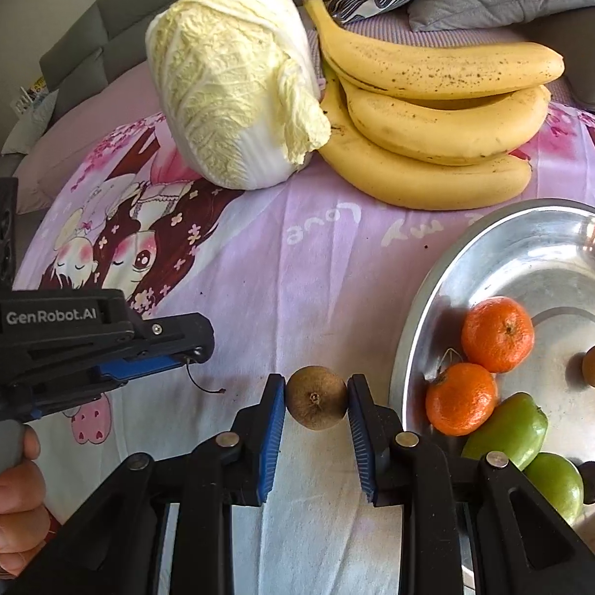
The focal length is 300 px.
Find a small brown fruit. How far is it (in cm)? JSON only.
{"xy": [316, 394], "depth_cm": 11.7}
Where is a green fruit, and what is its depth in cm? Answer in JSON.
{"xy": [515, 430], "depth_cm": 10.7}
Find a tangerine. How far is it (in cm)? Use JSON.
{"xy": [499, 337], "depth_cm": 12.4}
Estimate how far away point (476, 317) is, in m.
0.14
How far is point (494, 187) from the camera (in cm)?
17.1
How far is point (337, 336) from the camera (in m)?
0.18
